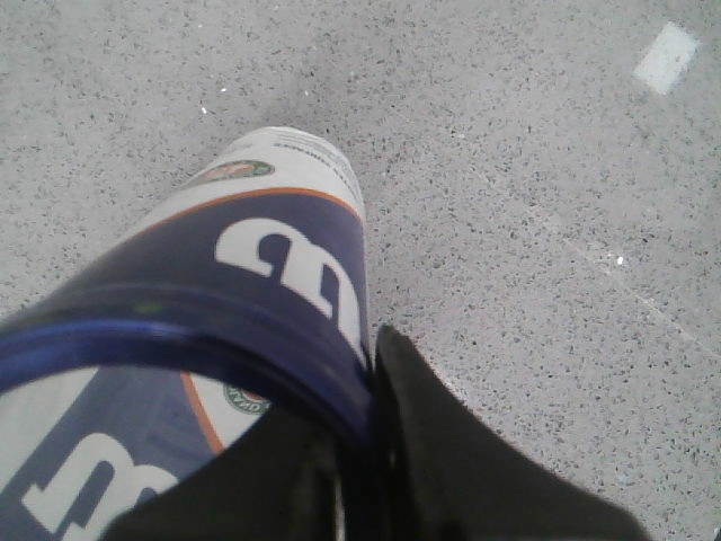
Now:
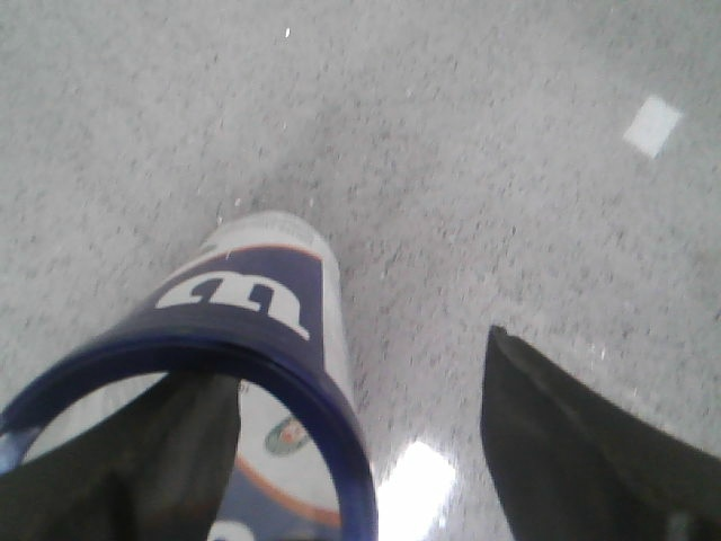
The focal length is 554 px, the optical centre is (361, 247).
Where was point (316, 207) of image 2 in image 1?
[311, 101]
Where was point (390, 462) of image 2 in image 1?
hidden
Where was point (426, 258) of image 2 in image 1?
[433, 157]
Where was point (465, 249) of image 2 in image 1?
[476, 148]
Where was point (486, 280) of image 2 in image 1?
[497, 181]
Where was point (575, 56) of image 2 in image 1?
out of view
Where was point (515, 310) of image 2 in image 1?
[527, 213]
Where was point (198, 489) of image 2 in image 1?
on the gripper
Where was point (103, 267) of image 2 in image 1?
[80, 156]
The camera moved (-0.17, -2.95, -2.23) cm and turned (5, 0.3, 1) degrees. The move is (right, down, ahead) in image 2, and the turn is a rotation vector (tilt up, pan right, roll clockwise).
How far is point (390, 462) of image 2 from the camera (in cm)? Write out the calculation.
Match in image 1: hidden, so can't triangulate
Depth ≈ 28.4 cm
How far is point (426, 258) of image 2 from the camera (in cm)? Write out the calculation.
Match in image 1: (433, 157)
Lens distortion: small
With the camera's turn undone = (433, 157) rotated by (-5, -0.3, -1) degrees = (428, 205)
Shift in y = 205 - 258 = -53 px
Pixels from centre = 205 - 247 = -42 px
Depth = (focal length × move down - pixels from centre × move ahead) / shift = (554 × (-2.95) - (-42) × (-2.23)) / (-53) = (-1634.3 - 93.66) / (-53) = -1727.96 / (-53) = 32.6 cm
